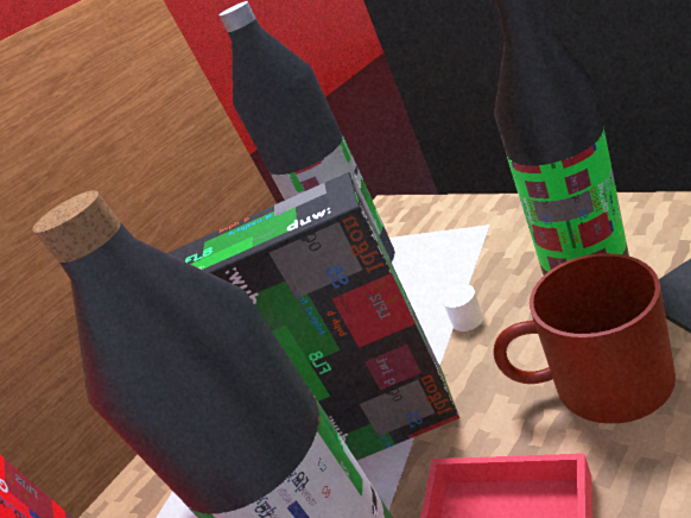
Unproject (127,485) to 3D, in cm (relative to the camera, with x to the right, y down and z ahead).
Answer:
(-20.8, 21.8, 60.7)

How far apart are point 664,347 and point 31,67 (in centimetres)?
75.9

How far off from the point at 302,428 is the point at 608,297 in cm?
27.8

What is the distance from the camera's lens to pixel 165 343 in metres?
0.271

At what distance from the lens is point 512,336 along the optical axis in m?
0.444

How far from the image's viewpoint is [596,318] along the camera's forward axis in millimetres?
486

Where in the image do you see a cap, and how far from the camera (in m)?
(462, 308), 0.563 m

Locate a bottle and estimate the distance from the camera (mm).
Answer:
[289, 114], 614 mm

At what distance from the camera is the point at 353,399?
47.4 cm

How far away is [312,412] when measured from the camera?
33.1cm

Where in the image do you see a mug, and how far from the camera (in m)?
(603,361), 0.401 m

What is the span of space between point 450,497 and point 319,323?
0.157 metres

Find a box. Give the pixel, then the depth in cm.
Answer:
[336, 313], 43.3 cm

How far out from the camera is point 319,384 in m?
0.463

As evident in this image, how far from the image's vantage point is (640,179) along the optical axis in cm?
78.5

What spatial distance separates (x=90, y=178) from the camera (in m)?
0.842

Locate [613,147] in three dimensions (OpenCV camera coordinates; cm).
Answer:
(34.2, -14.1, 77.9)
